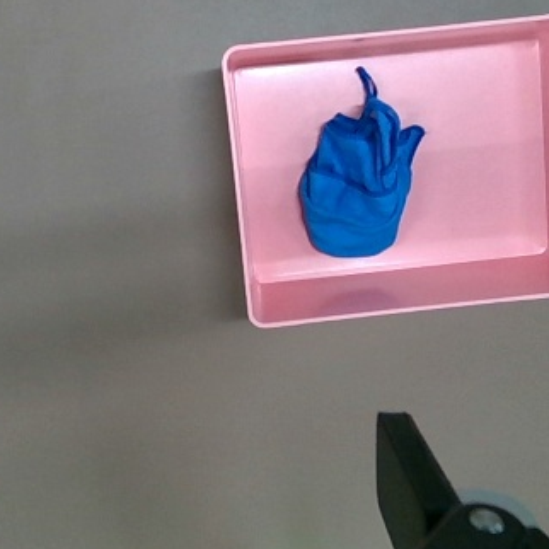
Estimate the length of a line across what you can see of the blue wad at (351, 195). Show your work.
Actual span ≈ 15.9 cm
Endpoints: (334, 257), (379, 97)
Span in the image = √((379 - 334)² + (257 - 97)²) = 166 px
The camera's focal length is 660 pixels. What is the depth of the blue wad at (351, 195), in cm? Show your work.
Distance = focal length · actual span / span in the image = 660 · 15.9 / 166 = 63.2 cm
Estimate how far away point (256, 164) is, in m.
0.647
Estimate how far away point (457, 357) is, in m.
0.676
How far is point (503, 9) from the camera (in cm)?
62.8
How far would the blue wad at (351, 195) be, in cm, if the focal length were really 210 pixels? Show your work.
Distance = focal length · actual span / span in the image = 210 · 15.9 / 166 = 20.1 cm
